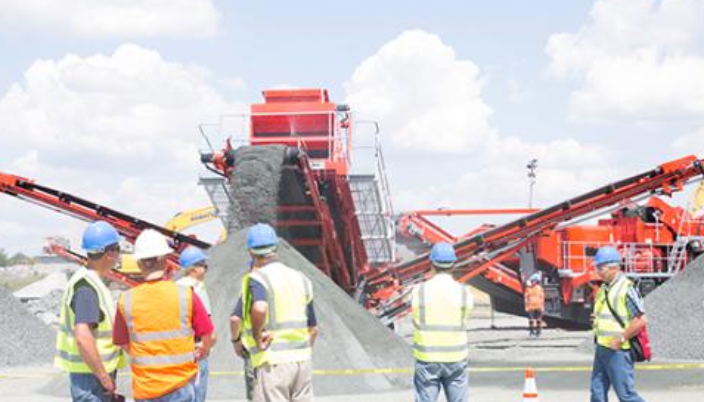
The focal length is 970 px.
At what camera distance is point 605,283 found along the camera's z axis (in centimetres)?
780

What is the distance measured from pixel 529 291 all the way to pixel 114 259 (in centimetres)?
1834

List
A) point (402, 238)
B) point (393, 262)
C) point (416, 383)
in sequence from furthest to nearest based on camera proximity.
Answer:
point (402, 238) > point (393, 262) > point (416, 383)

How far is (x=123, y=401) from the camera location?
5.74 metres

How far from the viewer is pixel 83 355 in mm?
5304

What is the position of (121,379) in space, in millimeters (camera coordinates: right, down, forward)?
(-2833, 2189, 11789)

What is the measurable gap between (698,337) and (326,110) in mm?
7518

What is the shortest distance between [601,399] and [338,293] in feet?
23.7

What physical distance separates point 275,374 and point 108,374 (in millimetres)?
966

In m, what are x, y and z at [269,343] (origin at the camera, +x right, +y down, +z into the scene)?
(-0.49, 0.84, 5.70)

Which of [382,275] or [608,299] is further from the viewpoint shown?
[382,275]

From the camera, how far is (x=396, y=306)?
742 inches

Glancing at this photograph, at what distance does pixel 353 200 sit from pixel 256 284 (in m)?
10.2

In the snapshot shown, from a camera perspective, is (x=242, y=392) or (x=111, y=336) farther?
(x=242, y=392)

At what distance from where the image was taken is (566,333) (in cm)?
2460

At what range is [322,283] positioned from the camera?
569 inches

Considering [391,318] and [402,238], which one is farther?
[402,238]

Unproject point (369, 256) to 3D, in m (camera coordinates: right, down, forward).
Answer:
(0.32, 1.00, 17.41)

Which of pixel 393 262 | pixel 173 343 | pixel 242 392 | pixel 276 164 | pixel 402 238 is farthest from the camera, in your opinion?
pixel 402 238

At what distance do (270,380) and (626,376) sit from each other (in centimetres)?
321

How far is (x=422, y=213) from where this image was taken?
81.7 ft

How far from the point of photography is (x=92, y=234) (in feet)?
18.3

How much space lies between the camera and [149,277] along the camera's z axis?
213 inches
